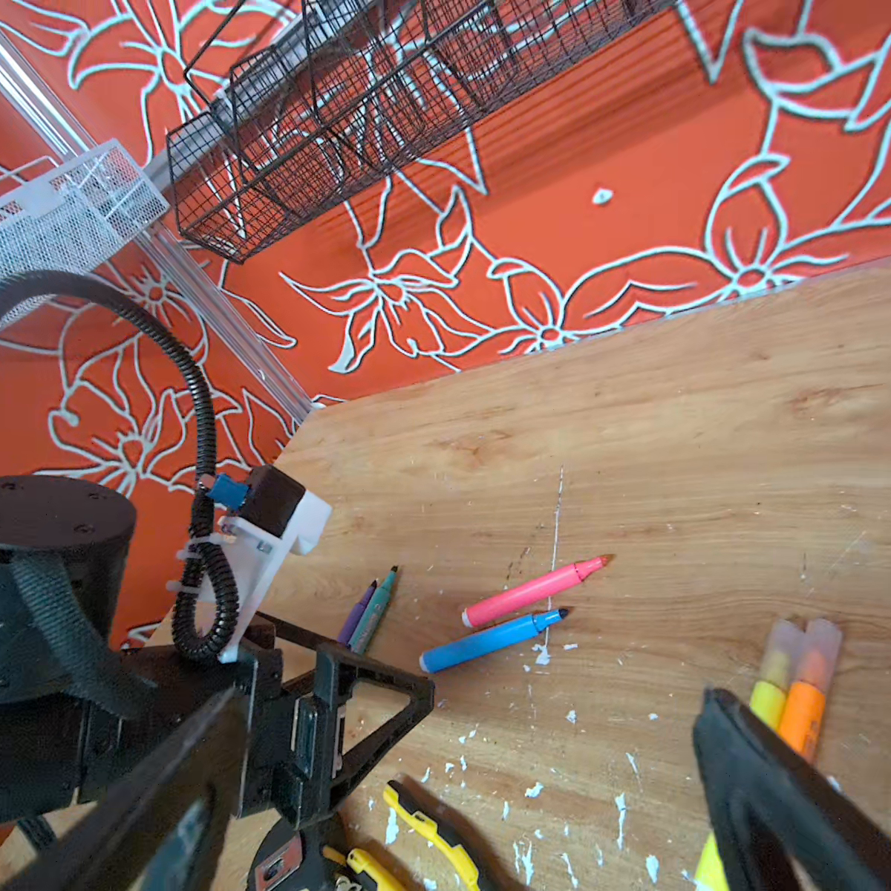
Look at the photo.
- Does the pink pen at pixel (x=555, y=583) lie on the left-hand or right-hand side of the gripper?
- Right.
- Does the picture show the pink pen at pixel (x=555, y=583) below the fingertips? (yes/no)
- No.
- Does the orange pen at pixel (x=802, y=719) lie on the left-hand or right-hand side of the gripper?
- Right.
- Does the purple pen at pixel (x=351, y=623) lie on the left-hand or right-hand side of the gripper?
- Left.
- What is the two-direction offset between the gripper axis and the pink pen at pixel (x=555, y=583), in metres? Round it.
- Right by 0.07 m; down by 0.18 m.
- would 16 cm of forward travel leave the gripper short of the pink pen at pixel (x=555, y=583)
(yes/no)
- Yes.
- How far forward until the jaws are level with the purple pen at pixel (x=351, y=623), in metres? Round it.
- 0.27 m.
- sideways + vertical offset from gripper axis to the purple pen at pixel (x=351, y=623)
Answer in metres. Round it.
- Left by 0.11 m; down by 0.26 m.
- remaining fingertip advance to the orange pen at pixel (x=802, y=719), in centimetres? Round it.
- 10 cm.
